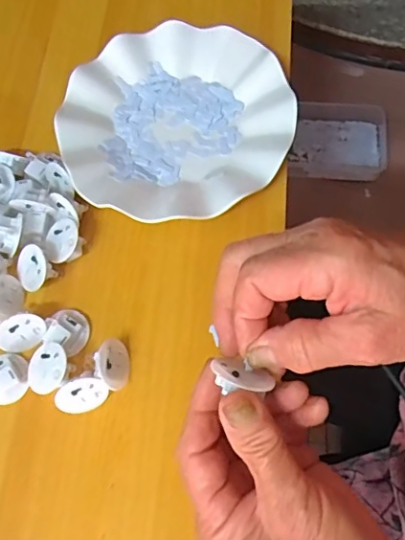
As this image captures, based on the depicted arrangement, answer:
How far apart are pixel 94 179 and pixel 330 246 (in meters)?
0.230

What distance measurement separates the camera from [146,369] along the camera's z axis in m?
0.372

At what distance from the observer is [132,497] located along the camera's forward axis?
0.347 metres

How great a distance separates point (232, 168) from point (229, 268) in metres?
0.160

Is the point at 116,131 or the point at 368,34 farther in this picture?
the point at 368,34

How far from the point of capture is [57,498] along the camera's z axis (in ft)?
1.137

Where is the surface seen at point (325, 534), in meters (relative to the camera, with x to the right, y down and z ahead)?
(0.055, 0.118, 0.247)

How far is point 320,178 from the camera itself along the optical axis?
3.263ft

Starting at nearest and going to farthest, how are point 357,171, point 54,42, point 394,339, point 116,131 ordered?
point 394,339, point 116,131, point 54,42, point 357,171

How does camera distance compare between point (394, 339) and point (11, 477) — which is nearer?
point (394, 339)

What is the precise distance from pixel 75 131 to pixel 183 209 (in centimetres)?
11.3

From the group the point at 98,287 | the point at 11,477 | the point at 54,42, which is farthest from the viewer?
the point at 54,42

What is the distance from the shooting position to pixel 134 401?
36.6cm

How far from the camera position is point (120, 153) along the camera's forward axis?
430 millimetres

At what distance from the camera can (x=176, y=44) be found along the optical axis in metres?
0.459

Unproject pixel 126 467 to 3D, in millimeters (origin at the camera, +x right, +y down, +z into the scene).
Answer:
(-48, 126, 353)

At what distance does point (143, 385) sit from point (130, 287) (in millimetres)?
70

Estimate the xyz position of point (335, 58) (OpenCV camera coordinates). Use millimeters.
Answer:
(287, -455, 1134)

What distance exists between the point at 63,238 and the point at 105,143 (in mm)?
92

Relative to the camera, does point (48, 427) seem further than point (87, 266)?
No

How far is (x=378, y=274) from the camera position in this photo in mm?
235

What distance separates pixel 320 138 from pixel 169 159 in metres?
0.689

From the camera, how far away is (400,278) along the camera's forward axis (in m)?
0.236
